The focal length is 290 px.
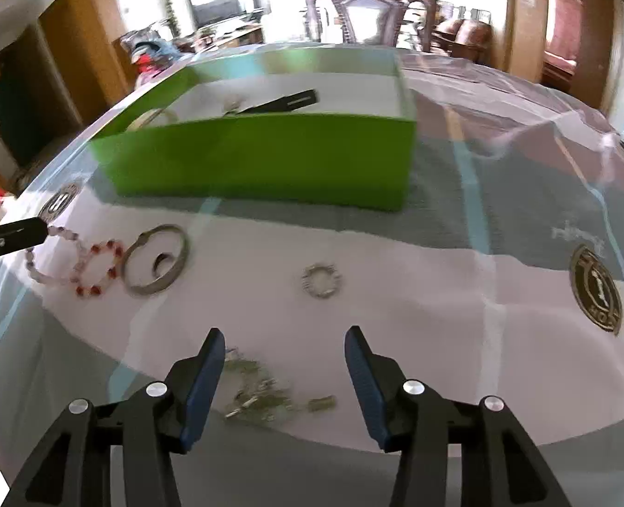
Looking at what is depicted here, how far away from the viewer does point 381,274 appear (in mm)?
169

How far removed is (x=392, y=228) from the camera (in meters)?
0.191

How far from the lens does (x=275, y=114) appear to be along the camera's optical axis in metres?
0.154

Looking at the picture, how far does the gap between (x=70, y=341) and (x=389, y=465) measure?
22.4 centimetres

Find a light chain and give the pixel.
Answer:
[263, 400]

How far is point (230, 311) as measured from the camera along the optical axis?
0.529 ft

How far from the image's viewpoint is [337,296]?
0.163m

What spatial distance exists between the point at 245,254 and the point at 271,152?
7.0 cm

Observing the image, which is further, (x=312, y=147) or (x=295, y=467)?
(x=312, y=147)

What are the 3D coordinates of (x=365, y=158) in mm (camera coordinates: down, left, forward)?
(-59, -34, 168)

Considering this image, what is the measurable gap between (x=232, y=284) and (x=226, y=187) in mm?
84

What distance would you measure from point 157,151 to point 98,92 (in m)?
3.820

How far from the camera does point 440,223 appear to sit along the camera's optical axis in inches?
7.51

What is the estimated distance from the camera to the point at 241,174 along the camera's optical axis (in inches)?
7.83

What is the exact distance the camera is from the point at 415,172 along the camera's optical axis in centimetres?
22.8

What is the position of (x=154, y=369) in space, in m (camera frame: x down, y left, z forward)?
(0.068, 0.091, 0.138)

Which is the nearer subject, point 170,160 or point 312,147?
point 312,147

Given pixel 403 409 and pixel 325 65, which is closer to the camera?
pixel 403 409
